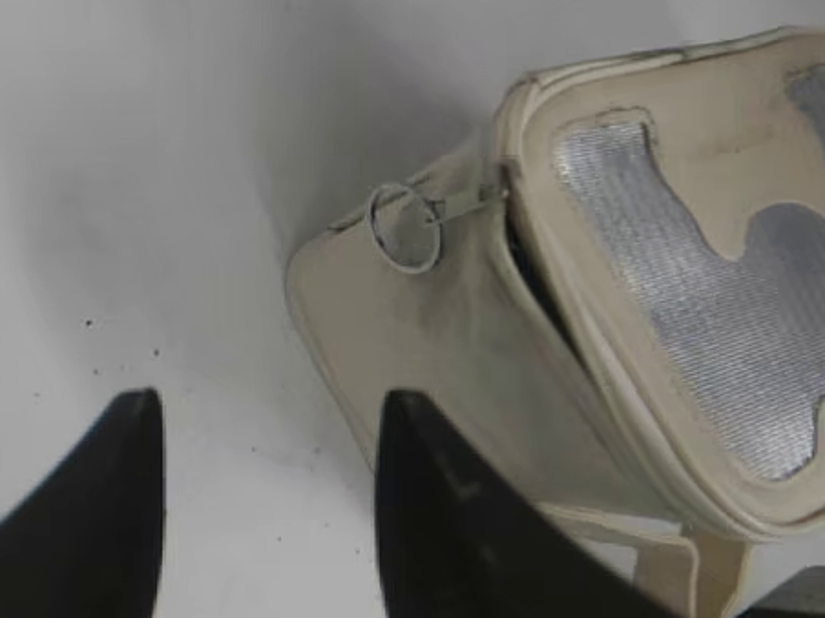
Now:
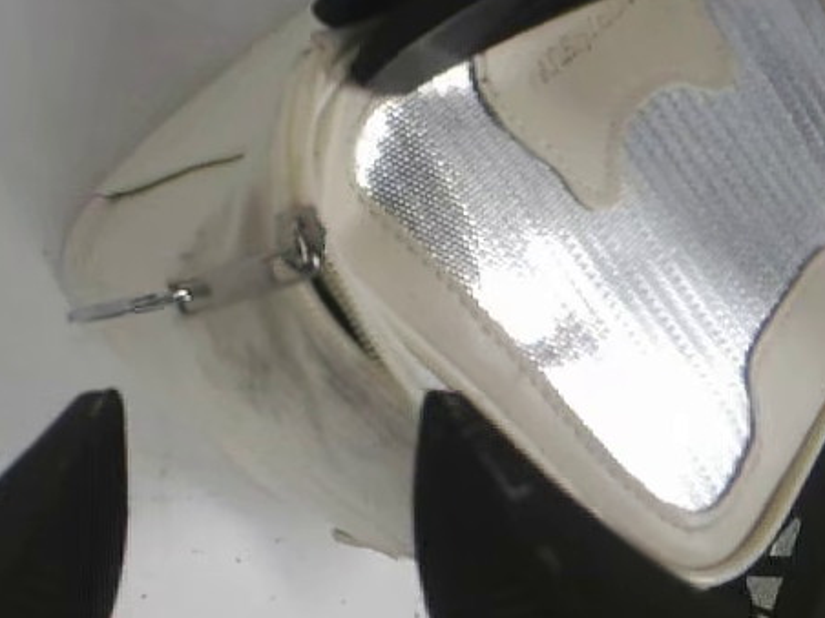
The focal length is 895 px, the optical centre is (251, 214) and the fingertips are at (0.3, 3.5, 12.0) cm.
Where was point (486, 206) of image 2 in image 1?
[637, 220]
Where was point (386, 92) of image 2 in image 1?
[581, 119]
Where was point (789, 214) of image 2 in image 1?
out of view
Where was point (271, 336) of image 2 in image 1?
[457, 259]
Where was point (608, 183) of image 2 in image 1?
[732, 244]
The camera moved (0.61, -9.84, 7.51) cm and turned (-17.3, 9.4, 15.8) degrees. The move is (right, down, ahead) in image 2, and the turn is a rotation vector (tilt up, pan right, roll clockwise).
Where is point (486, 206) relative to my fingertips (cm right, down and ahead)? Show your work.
Match in image 1: (637, 220)
Lens distortion: small
Without the rotation = (637, 220) rotated by (17.3, -9.4, -15.8) degrees = (441, -136)
Parallax in y = -136 - 206 = -342 px
Pixels from centre = -136 - 214 = -350 px
Depth = (focal length * move down - pixels from centre * move ahead) / parallax = (895 * (-9.84) - (-350) * 7.51) / (-342) = (-8806.8 - (-2628.5)) / (-342) = -6178.3 / (-342) = 18.1 cm
Right of the camera = (x - centre x) * depth / focal length = (486 - 251) * 18.1 / 895 = 4.8 cm
Down from the camera = (y - centre y) * depth / focal length = (206 - 214) * 18.1 / 895 = -0.2 cm
From the fingertips = (right, down, depth) - fingertips = (4.8, -0.2, 18.1) - (0.3, 3.5, 12.0) = (4.5, -3.7, 6.1) cm
Between the fingers? no
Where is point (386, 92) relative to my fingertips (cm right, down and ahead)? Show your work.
Match in image 1: (581, 119)
Lens distortion: small
Without the rotation = (581, 119) rotated by (17.3, -9.4, -15.8) degrees = (368, -232)
Parallax in y = -232 - 92 = -324 px
Pixels from centre = -232 - 214 = -446 px
Depth = (focal length * move down - pixels from centre * move ahead) / parallax = (895 * (-9.84) - (-446) * 7.51) / (-324) = (-8806.8 - (-3349.46)) / (-324) = -5457.34 / (-324) = 16.8 cm
Right of the camera = (x - centre x) * depth / focal length = (386 - 251) * 16.8 / 895 = 2.5 cm
Down from the camera = (y - centre y) * depth / focal length = (92 - 214) * 16.8 / 895 = -2.3 cm
From the fingertips = (right, down, depth) - fingertips = (2.5, -2.3, 16.8) - (0.3, 3.5, 12.0) = (2.2, -5.8, 4.8) cm
Between the fingers? no
